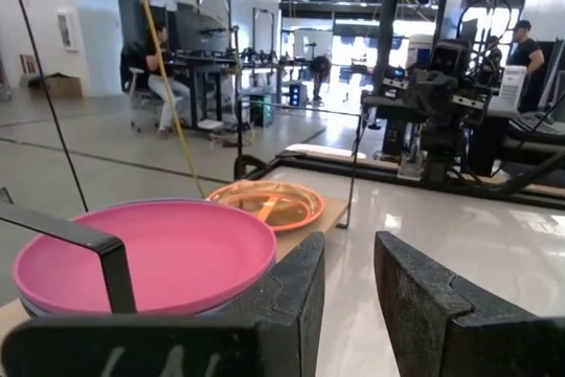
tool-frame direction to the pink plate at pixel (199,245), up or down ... Down.
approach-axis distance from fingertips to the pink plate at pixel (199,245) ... 0.211 m.
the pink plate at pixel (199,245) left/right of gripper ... Left.
